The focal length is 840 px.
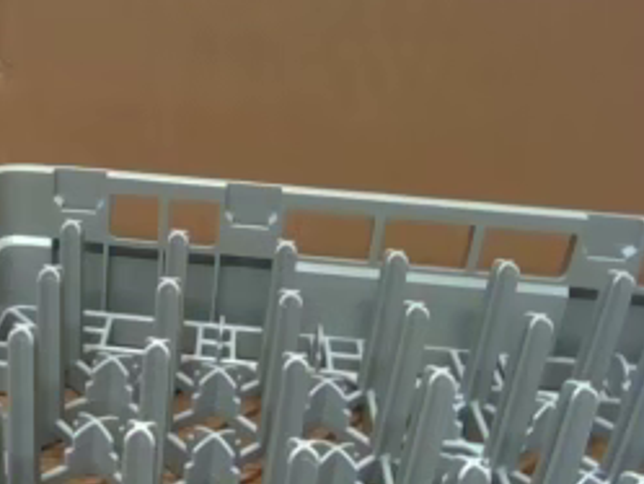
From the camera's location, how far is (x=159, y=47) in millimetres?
563

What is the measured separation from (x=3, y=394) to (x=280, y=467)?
0.161m

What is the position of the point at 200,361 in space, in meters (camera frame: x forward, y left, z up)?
(0.446, 0.065, -0.064)

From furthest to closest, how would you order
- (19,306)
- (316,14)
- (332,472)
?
1. (316,14)
2. (19,306)
3. (332,472)

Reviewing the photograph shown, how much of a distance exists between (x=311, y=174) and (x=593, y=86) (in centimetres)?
18.9

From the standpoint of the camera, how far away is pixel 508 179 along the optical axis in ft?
2.051

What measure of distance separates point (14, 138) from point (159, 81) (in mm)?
113

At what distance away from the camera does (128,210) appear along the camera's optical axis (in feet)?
1.519

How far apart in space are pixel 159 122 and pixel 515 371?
30.7 cm

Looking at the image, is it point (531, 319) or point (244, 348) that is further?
point (244, 348)

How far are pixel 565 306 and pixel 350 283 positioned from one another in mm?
108

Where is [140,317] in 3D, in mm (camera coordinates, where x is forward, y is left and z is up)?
(464, 102, -42)

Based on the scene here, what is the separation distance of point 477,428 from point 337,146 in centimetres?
24.1

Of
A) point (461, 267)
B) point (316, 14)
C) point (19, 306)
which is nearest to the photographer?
point (19, 306)

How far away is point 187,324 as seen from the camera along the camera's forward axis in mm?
467

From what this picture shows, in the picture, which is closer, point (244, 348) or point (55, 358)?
point (55, 358)

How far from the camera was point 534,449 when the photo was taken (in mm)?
422

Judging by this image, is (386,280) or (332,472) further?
(386,280)

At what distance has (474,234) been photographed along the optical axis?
1.540ft

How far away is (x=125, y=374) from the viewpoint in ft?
1.300

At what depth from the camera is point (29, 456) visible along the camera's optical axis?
33.1 centimetres

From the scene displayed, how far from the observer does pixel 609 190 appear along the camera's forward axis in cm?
63.6

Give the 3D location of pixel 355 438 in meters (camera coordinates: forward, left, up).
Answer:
(0.413, -0.014, -0.094)
